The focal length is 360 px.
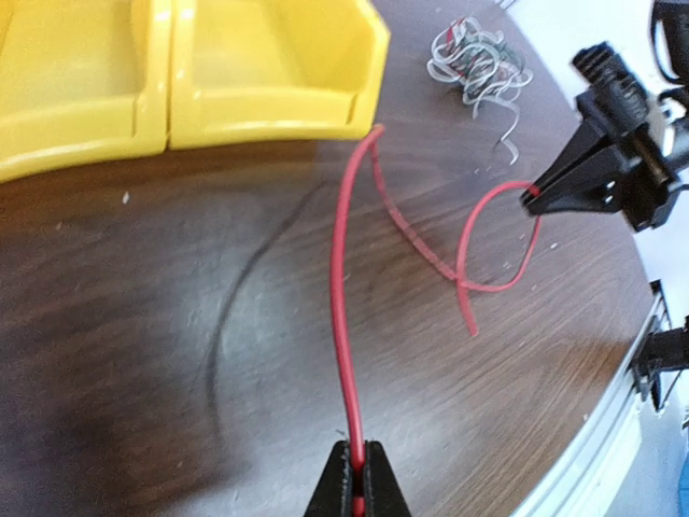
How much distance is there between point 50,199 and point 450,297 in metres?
0.26

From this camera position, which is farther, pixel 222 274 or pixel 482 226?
pixel 482 226

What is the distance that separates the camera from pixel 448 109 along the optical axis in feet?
1.07

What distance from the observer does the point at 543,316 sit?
0.985 feet

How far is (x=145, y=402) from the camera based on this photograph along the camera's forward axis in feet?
0.46

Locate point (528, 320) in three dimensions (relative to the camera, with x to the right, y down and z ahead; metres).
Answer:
(0.150, 0.044, 0.287)

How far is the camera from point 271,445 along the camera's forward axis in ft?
0.53

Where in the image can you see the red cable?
(341, 270)

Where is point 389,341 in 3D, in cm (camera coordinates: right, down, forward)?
(2.1, 4.3, 21.3)

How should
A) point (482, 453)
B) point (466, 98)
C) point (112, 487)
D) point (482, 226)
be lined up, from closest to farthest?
point (112, 487) → point (482, 453) → point (482, 226) → point (466, 98)

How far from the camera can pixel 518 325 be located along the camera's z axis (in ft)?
0.91

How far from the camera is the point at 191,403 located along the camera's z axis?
0.491ft

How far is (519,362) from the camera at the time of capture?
0.873 ft

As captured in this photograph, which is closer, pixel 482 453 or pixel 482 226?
pixel 482 453

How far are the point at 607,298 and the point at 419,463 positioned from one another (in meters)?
0.36

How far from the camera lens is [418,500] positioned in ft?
0.62

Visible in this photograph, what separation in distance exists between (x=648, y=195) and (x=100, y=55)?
380 millimetres
